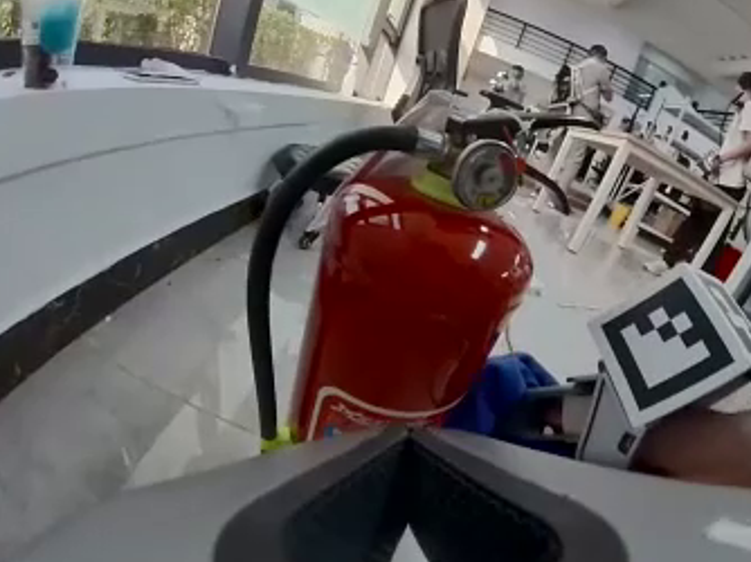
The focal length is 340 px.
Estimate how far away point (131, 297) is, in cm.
55.4
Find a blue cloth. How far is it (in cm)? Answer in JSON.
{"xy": [511, 376], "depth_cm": 22.1}
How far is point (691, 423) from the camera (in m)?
0.124
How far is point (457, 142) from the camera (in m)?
0.172
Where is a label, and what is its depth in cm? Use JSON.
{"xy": [342, 412], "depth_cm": 19.9}
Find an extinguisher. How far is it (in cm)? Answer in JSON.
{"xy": [421, 275], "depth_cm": 15.8}
